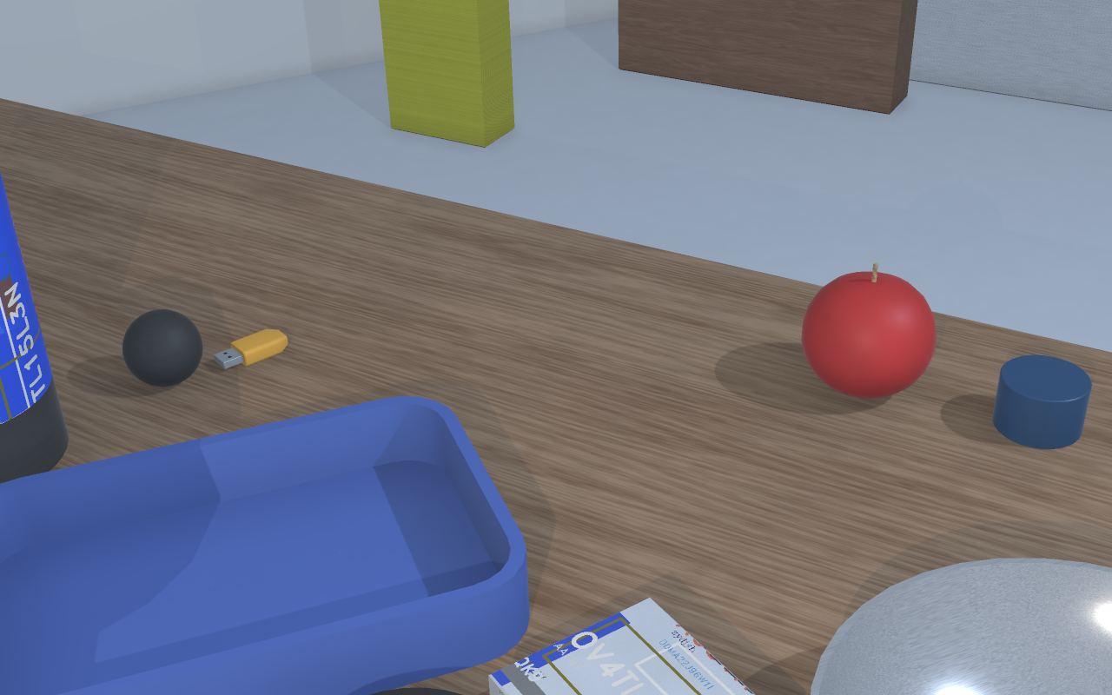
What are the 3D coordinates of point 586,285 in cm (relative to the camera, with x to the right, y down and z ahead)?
(1.9, -3.9, 84.5)

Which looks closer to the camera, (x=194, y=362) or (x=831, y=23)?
(x=194, y=362)

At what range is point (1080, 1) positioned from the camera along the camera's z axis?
3.147 m

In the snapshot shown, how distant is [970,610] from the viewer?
1.767ft

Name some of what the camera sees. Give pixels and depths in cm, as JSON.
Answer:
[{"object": "plug", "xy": [253, 348], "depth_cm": 77.1}]

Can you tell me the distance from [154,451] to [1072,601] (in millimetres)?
409

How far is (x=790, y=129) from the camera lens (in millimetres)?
3193

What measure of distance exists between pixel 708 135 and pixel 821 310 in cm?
251.9

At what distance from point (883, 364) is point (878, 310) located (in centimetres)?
2.7

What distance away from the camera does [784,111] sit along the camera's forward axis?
328.7 centimetres

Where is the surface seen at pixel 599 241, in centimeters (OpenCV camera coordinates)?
(2.9, -7.0, 89.7)

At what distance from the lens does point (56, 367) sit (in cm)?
77.9

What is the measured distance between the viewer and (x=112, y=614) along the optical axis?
0.594 metres

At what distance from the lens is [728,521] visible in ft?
2.106

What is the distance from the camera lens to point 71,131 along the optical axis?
1089 mm

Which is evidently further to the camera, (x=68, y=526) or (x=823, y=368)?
(x=823, y=368)

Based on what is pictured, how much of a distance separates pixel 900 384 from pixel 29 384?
0.438 m
